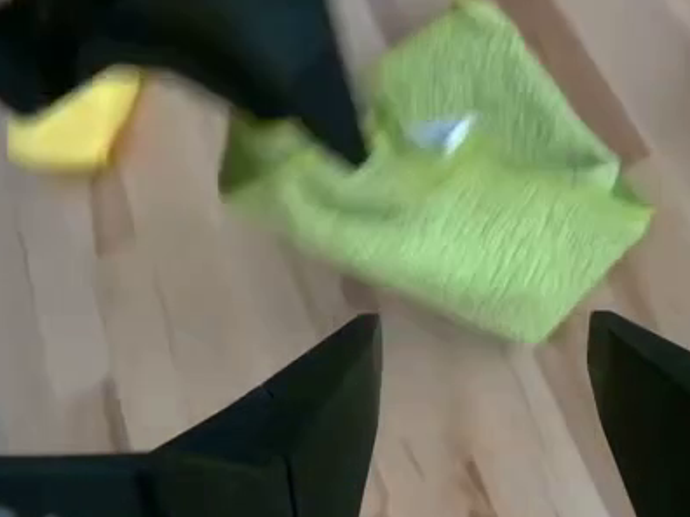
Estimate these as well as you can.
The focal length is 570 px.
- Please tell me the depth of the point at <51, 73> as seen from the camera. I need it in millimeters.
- 191 mm.
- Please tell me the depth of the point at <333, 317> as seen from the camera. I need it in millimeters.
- 290 mm.
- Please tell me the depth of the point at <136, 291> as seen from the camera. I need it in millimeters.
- 348 mm.
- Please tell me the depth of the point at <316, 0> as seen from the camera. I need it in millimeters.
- 160 mm.
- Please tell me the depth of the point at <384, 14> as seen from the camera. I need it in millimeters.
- 310 mm.
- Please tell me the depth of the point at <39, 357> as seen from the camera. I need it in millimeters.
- 370 mm.
